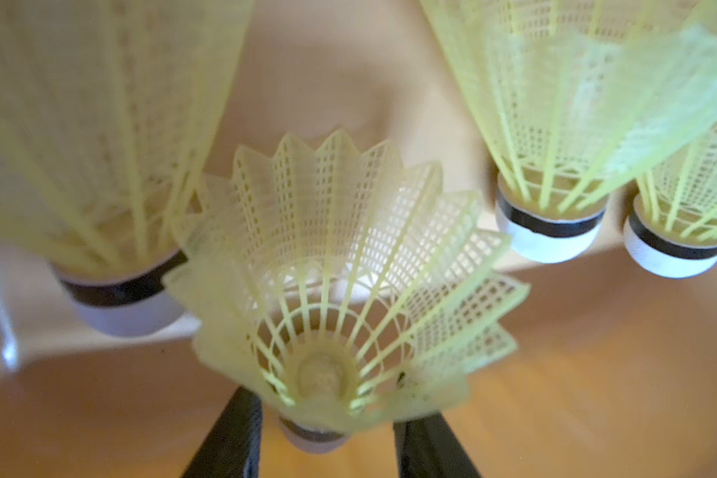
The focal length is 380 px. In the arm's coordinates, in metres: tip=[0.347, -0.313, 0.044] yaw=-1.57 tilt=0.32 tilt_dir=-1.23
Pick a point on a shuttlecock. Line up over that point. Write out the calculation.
Shuttlecock: at (669, 54)
Going straight down, the gripper lands at: (303, 329)
Gap right in the picture ≈ 0.043 m
Gap up in the picture ≈ 0.078 m
Picture right, in the arm's axes = (cos(yaw), sin(yaw)) = (cos(-1.57), sin(-1.57)) = (0.001, -1.000)
Picture up, in the arm's axes = (-sin(yaw), cos(yaw)) = (1.000, 0.001)
Move = gap right · picture right + gap up · picture up = 0.043 · (0.001, -1.000) + 0.078 · (1.000, 0.001) = (0.078, -0.043) m
New position = tip + move = (0.347, -0.313) + (0.078, -0.043) = (0.425, -0.356) m
Distance to move = √(0.078² + (-0.043)²) = 0.089 m
Lined up already (within 0.02 m)? 0.089 ≥ 0.02, so no
